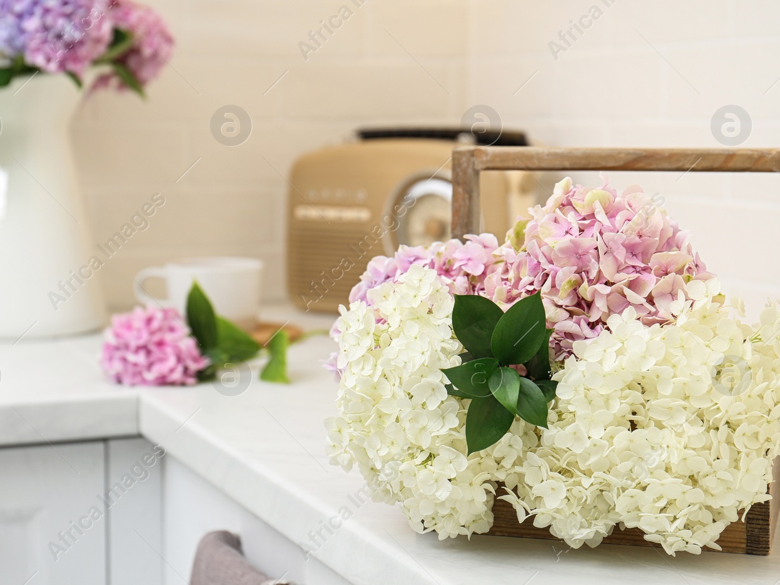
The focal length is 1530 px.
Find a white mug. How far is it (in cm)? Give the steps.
Location: (214, 283)
Edge pixels: (134, 279), (259, 289)
Size in pixels = √((259 - 134)² + (289 - 279)²) = 125 px
Physical size ≈ 13.0 cm
Distance from the camera = focal length × physical size / size in pixels = 1530 × 13.0 / 125 = 159.1 cm
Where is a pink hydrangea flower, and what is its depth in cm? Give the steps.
Location: (595, 261)
Edge pixels: (486, 277), (693, 253)
Size in pixels = √((693 - 486)² + (277 - 253)²) = 208 px
Physical size ≈ 13.8 cm
Distance from the camera = focal length × physical size / size in pixels = 1530 × 13.8 / 208 = 101.5 cm
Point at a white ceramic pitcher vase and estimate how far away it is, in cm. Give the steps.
Location: (15, 219)
Edge pixels: (7, 87), (21, 337)
Size in pixels = √((21 - 7)² + (337 - 87)²) = 250 px
Physical size ≈ 26.4 cm
Distance from the camera = focal length × physical size / size in pixels = 1530 × 26.4 / 250 = 161.6 cm
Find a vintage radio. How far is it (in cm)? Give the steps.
Location: (381, 204)
Edge pixels: (288, 247), (526, 142)
Size in pixels = √((526 - 288)² + (247 - 142)²) = 260 px
Physical size ≈ 30.1 cm
Distance from the camera = focal length × physical size / size in pixels = 1530 × 30.1 / 260 = 177.1 cm
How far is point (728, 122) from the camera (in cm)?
153.0
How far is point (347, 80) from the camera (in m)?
1.971
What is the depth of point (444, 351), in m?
0.992
